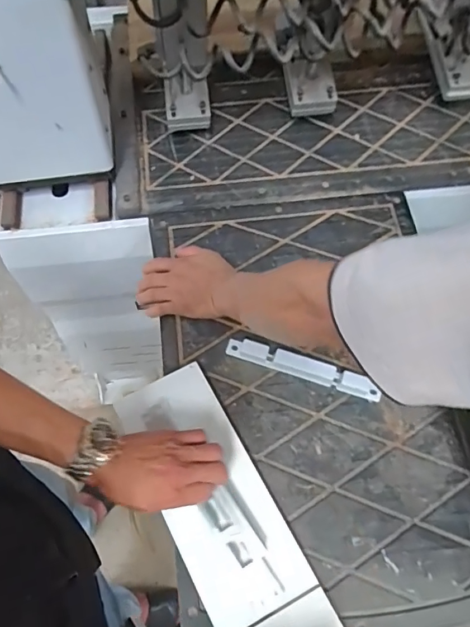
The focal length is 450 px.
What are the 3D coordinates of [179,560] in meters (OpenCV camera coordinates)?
(-0.066, 0.292, 0.497)

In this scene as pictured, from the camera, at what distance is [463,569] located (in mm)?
518

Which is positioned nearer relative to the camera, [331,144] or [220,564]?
[220,564]

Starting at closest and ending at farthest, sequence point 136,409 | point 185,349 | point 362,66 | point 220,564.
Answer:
point 220,564
point 136,409
point 185,349
point 362,66

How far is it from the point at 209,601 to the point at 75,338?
701 millimetres

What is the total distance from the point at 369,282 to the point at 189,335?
13.88 inches

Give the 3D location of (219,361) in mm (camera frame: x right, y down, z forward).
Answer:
(-24, 69, 616)

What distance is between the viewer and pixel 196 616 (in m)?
0.477

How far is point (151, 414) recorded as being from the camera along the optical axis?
542 mm

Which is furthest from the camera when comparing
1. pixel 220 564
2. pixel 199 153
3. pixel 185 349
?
pixel 199 153

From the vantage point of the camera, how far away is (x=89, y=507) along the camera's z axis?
116.5cm

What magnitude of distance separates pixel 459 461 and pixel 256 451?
25.1 centimetres

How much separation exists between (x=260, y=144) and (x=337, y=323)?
20.97 inches

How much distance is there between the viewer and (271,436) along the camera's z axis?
0.573 meters

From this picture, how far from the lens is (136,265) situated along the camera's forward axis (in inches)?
30.86

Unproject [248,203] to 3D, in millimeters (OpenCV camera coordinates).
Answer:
(18, -171, 737)

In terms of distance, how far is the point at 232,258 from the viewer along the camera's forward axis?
68.4 cm

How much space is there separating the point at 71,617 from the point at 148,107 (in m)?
0.788

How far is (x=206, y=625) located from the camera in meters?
0.473

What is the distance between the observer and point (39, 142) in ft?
2.088

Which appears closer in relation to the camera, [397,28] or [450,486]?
[450,486]

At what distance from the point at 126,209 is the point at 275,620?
0.601 metres

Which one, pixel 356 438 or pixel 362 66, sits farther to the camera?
pixel 362 66
